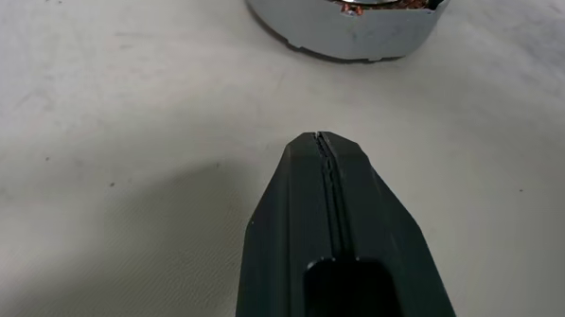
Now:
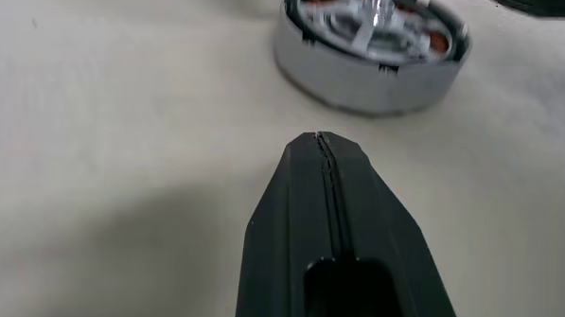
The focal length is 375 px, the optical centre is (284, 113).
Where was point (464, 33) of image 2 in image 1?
out of view
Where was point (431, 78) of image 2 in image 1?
[402, 23]
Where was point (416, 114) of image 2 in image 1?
[387, 64]
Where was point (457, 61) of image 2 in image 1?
[438, 8]
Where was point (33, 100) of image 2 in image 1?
out of view
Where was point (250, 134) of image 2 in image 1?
[202, 69]
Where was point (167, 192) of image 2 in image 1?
[102, 119]
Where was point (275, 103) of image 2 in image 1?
[237, 39]
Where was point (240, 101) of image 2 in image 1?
[199, 35]
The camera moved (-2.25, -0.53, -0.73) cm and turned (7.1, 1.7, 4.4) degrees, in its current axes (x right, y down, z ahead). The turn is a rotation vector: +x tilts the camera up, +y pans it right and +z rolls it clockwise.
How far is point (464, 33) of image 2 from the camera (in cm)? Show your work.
In image 1: out of view, so can't triangulate
Depth by eye ≈ 18.3 cm
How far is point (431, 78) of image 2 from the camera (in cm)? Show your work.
In image 1: (402, 23)
Lens distortion: small
Without the rotation = (402, 23) rotated by (-7.1, -1.7, -4.4) degrees = (382, 63)
Parallax in x = 382 - 431 = -49 px
Pixels from centre = 382 - 284 = 98 px
Depth = (focal length · move right - pixels from centre · move ahead) / parallax = (375 · (-2.25) - 98 · (-0.73)) / (-49) = (-843.75 - (-71.54)) / (-49) = -772.21 / (-49) = 15.8 cm
